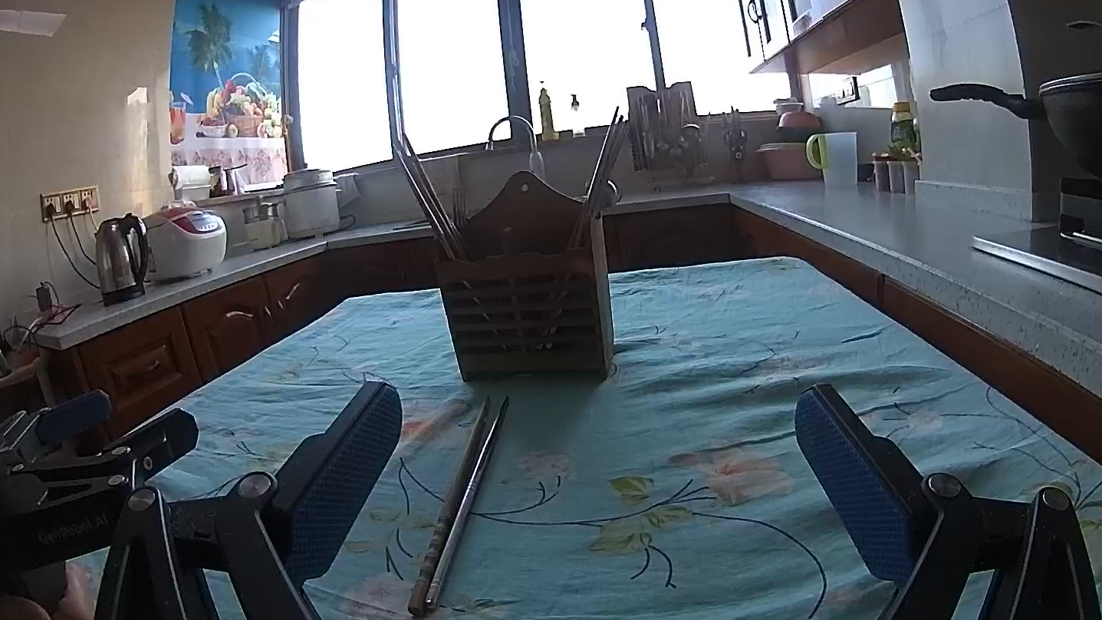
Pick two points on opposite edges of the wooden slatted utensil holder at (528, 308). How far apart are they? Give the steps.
Physical span ~ 18.6 cm
Edges: (512, 177), (531, 372)
Span in pixels = sqrt((531 - 512)**2 + (372 - 177)**2) = 196 px
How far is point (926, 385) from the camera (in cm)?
27.8
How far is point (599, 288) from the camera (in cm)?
39.8
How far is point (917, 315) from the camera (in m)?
0.40
